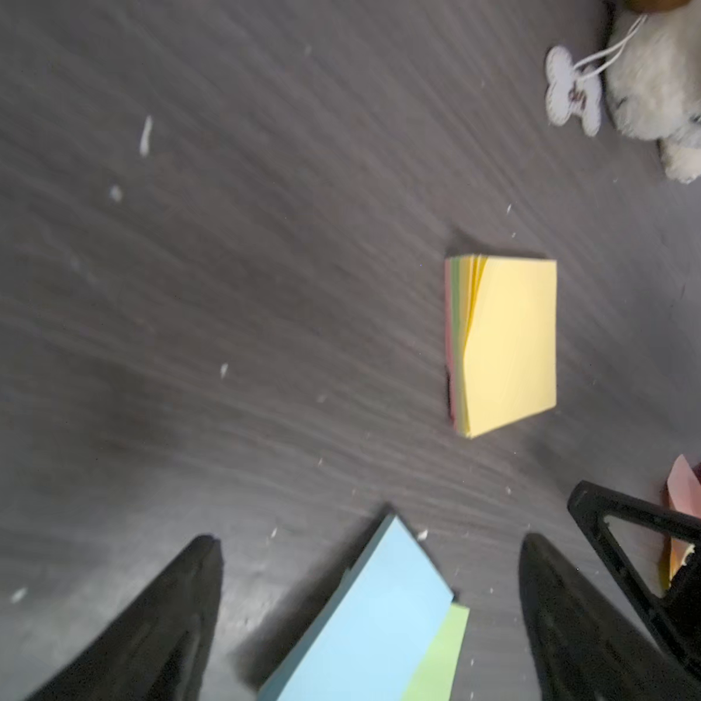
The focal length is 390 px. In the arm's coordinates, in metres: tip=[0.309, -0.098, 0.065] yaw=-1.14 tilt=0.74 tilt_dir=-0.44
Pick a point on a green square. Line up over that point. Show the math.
Green square: at (439, 662)
Spot straight below the gripper: (280, 490)
Error right in the picture ≈ 0.070 m
Error up in the picture ≈ -0.085 m
Picture right, in the arm's axes = (cos(yaw), sin(yaw)) = (cos(-1.14), sin(-1.14)) = (0.418, -0.909)
Picture up, in the arm's axes = (-sin(yaw), cos(yaw)) = (0.909, 0.418)
Move = error right · picture right + error up · picture up = 0.070 · (0.418, -0.909) + (-0.085) · (0.909, 0.418) = (-0.048, -0.099) m
Target = tip + move = (0.309, -0.098) + (-0.048, -0.099) = (0.261, -0.197) m
Distance to move = √((-0.048)² + (-0.099)²) = 0.110 m
Lined up already (within 0.02 m)? 0.110 ≥ 0.02, so no
